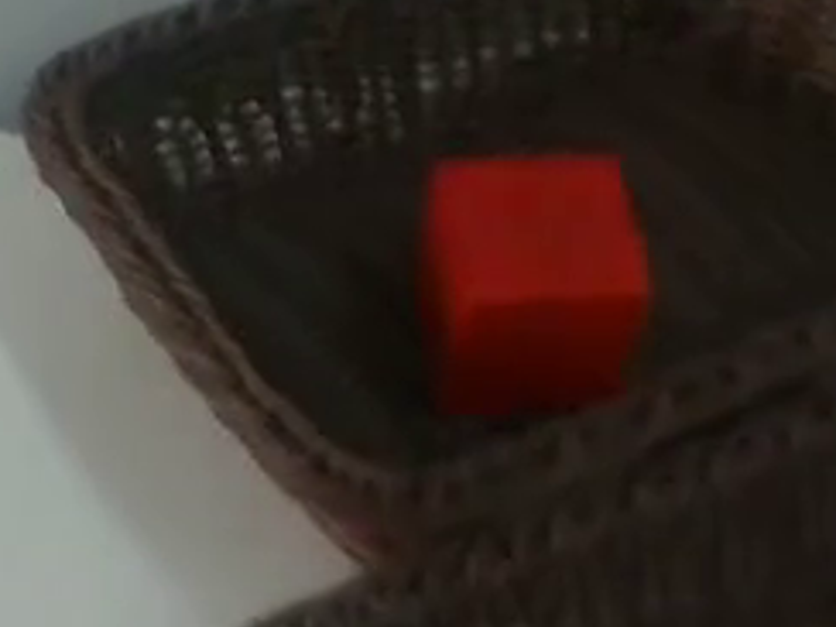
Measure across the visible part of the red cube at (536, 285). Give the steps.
Real size ≈ 5.8 cm
Opposite edges: (423, 290), (649, 281)
Apparent size = sqrt((649 - 423)^2 + (290 - 281)^2) = 226 px
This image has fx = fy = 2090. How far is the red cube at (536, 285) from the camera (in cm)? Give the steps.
Distance from the camera = focal length * real size / apparent size = 2090 * 5.8 / 226 = 53.6 cm
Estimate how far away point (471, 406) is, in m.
0.569
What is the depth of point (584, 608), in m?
0.509
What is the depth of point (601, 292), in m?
0.536
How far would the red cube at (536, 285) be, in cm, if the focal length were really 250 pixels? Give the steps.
Distance from the camera = focal length * real size / apparent size = 250 * 5.8 / 226 = 6.4 cm
